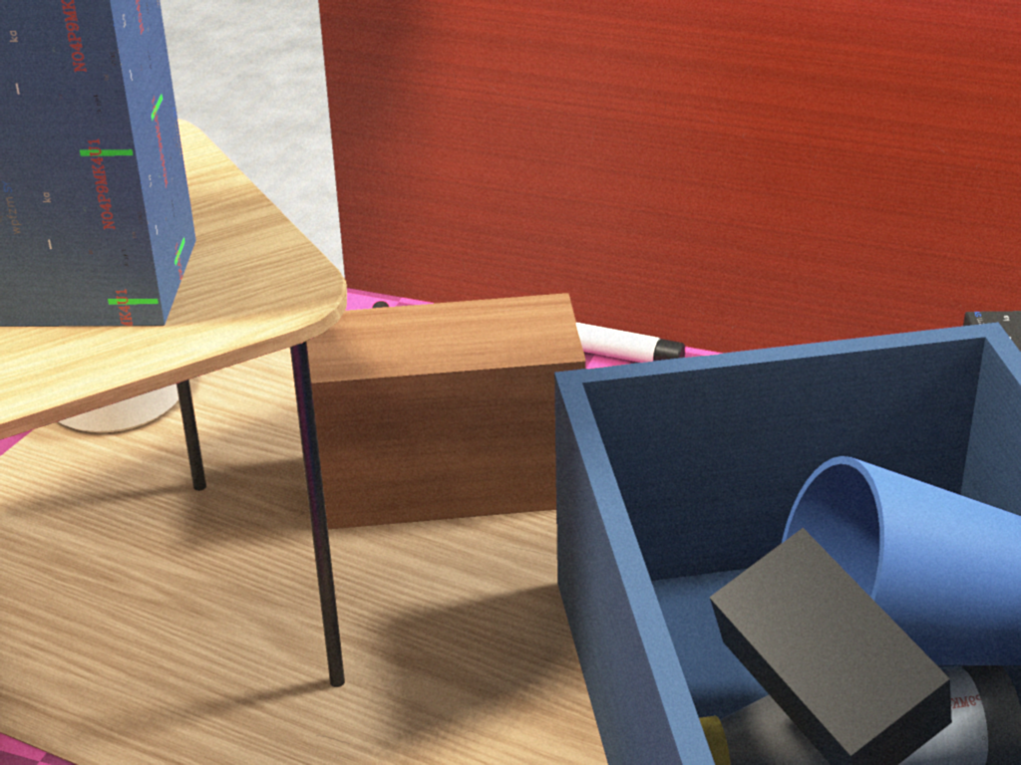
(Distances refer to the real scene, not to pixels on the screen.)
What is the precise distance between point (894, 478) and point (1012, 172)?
0.548 m

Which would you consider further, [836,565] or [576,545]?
[576,545]

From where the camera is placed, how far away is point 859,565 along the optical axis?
0.701 meters

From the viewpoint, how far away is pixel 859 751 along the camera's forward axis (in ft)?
1.854

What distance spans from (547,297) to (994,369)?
221 millimetres

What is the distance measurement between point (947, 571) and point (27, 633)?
414 mm

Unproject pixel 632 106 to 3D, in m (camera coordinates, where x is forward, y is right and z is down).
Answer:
(1.204, 0.087, -0.196)

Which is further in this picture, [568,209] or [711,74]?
[568,209]

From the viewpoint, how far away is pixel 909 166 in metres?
1.155

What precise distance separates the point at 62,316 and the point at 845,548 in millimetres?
325

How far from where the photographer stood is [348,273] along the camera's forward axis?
4.517 ft

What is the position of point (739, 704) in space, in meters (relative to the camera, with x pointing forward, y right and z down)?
(0.726, 0.098, 0.138)

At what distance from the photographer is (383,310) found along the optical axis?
0.835 meters

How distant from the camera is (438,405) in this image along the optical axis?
0.799 m

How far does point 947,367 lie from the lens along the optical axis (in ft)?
2.458

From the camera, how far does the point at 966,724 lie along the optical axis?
0.664 meters

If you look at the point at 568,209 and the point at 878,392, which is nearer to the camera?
the point at 878,392
